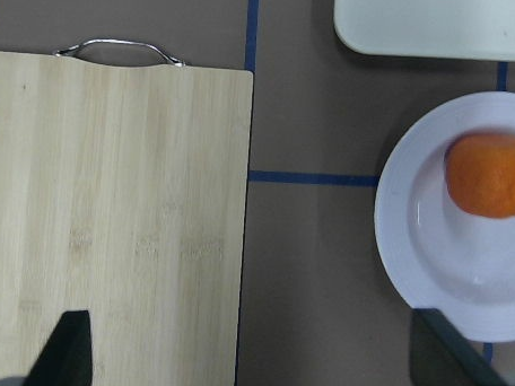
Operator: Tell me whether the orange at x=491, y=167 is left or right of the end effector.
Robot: right
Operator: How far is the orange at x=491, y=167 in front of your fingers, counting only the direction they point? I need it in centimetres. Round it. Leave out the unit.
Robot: 27
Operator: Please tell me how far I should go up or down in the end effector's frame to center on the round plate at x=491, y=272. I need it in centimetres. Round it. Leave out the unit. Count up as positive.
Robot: -10
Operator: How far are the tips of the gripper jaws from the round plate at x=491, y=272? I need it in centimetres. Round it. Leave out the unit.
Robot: 40
